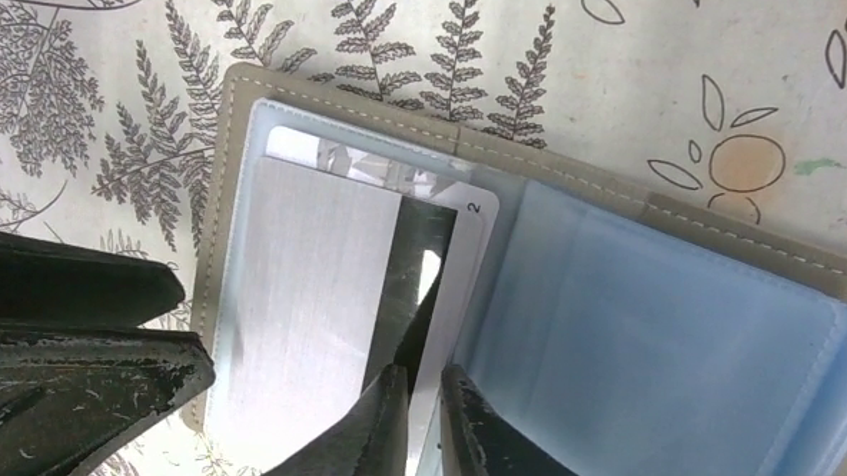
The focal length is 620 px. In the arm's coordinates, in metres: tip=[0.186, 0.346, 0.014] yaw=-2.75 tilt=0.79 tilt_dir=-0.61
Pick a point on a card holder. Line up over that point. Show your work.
Card holder: at (823, 330)
Spot straight below the gripper: (425, 377)
Error right in the image ≈ 0.080 m
Error up in the image ≈ 0.021 m
Image right, in the arm's axes = (cos(yaw), sin(yaw)) = (cos(-2.75), sin(-2.75)) = (-0.924, -0.382)
Image up, in the arm's axes = (-sin(yaw), cos(yaw)) = (0.382, -0.924)
Move = error right × image right + error up × image up = 0.080 × (-0.924, -0.382) + 0.021 × (0.382, -0.924) = (-0.066, -0.050) m
New position = tip + move = (0.186, 0.346) + (-0.066, -0.050) = (0.120, 0.296) m
Length of the move = √((-0.066)² + (-0.050)²) = 0.083 m
Lined up before moving (within 0.02 m)? 0.083 ≥ 0.02, so no
